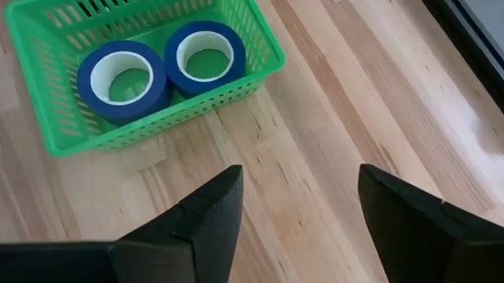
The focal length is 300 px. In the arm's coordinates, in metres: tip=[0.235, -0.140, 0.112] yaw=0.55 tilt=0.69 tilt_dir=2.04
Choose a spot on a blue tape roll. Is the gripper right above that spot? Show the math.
Blue tape roll: at (122, 56)
Where the gripper would land: (278, 201)
Gap right in the image: about -0.120 m
Gap up in the image: about 0.103 m
Image right, in the arm's axes = (cos(yaw), sin(yaw)) = (cos(0.55), sin(0.55)) = (0.853, 0.523)
Image up, in the arm's axes = (-sin(yaw), cos(yaw)) = (-0.523, 0.853)
Move = gap right * image right + gap up * image up = -0.120 * (0.853, 0.523) + 0.103 * (-0.523, 0.853) = (-0.156, 0.025) m
Goal = tip + move = (0.235, -0.140) + (-0.156, 0.025) = (0.079, -0.115) m
Distance to move = sqrt((-0.156)^2 + 0.025^2) = 0.158 m
Lined up (within 0.02 m)? 0.158 >= 0.02, so no
